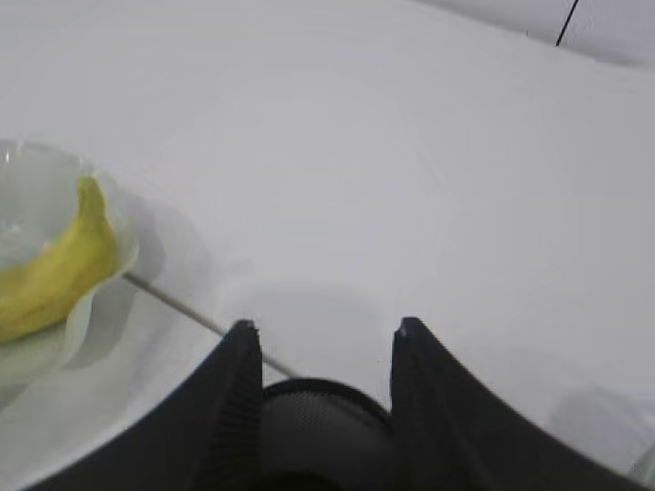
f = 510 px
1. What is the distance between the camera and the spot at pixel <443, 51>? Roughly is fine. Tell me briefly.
25 in.
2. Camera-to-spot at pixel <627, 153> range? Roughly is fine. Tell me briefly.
Looks like 20 in.
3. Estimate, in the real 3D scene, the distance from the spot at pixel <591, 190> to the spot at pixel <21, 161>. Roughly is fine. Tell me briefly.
Looks like 19 in.
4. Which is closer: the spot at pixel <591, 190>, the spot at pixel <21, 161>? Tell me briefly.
That's the spot at pixel <21, 161>.
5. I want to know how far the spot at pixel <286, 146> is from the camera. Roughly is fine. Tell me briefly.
Its depth is about 19 in.
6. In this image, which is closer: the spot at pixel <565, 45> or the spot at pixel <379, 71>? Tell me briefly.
The spot at pixel <379, 71> is in front.
